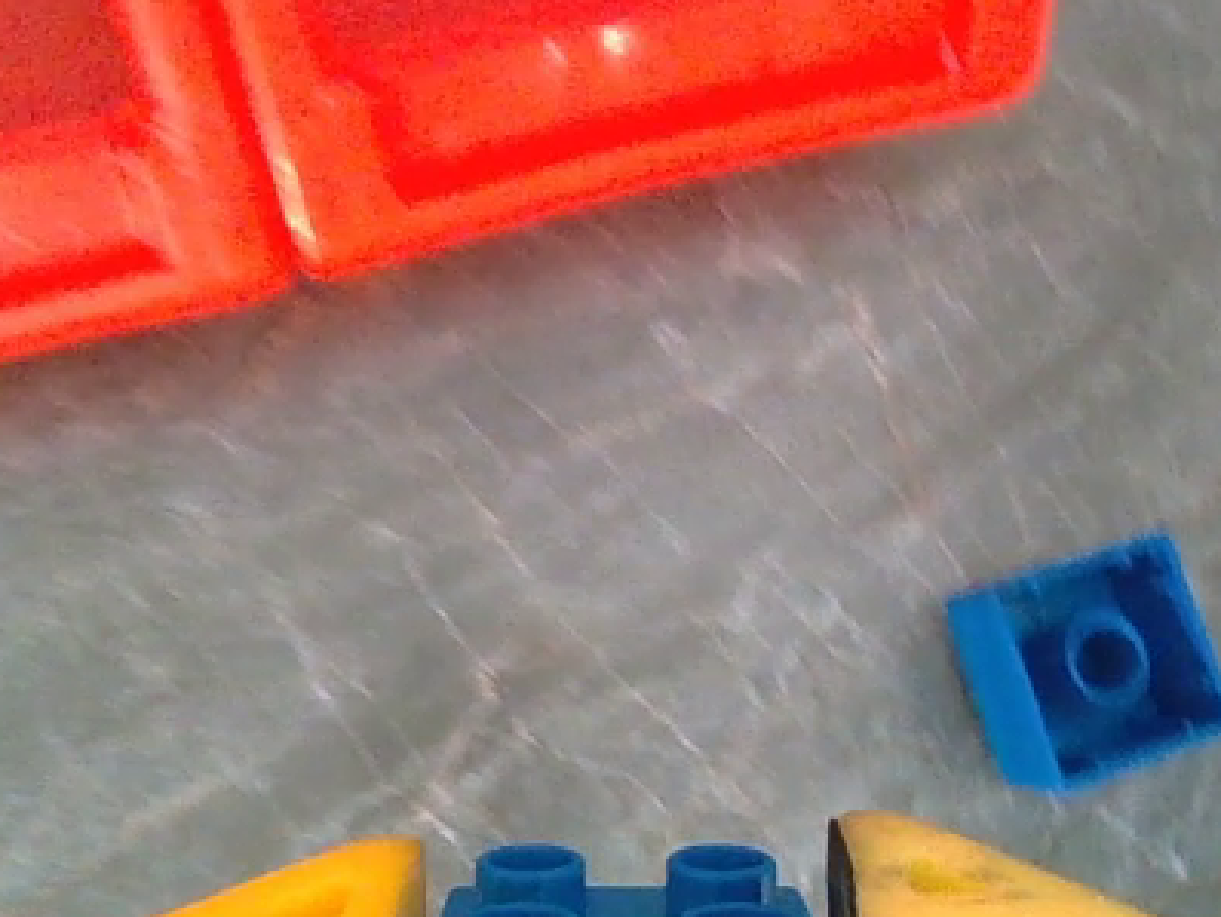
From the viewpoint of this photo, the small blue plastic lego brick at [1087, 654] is 18.8 centimeters away.
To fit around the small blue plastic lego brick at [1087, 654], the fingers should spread 3.6 centimeters.
